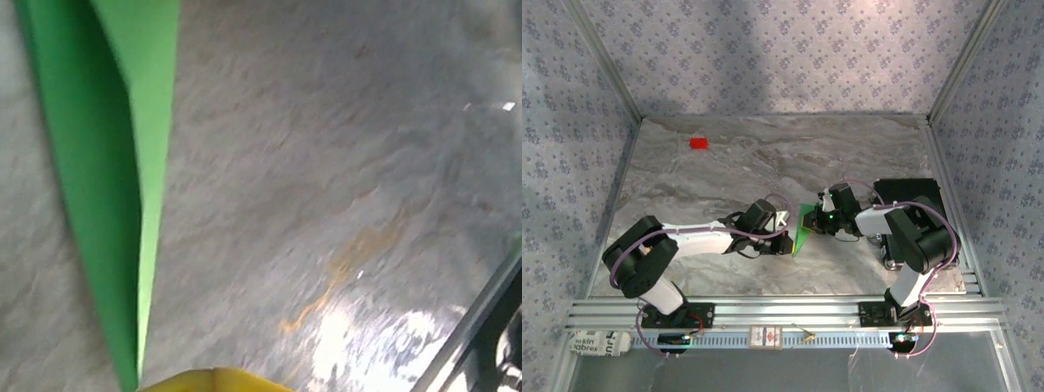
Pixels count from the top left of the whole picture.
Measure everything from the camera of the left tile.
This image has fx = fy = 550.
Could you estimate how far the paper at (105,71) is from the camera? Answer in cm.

Estimated at 10.6 cm.

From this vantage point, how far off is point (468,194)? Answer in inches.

Approximately 10.3 in.

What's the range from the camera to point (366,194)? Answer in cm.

Roughly 19.4 cm.

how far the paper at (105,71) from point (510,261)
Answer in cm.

Around 27.8 cm, point to point.

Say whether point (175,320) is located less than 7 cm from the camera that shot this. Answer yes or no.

no

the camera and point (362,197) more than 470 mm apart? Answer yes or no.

no

